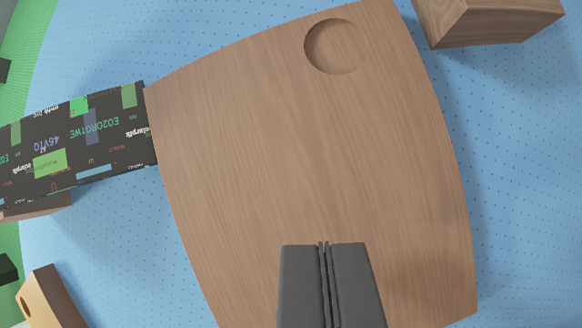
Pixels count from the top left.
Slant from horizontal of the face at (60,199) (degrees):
90
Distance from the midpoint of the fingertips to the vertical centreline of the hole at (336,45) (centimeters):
9.3
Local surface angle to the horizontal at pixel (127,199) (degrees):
0
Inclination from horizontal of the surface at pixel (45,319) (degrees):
0
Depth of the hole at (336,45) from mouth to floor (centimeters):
0.3
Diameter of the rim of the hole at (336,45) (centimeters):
3.2
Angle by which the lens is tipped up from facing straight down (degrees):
9
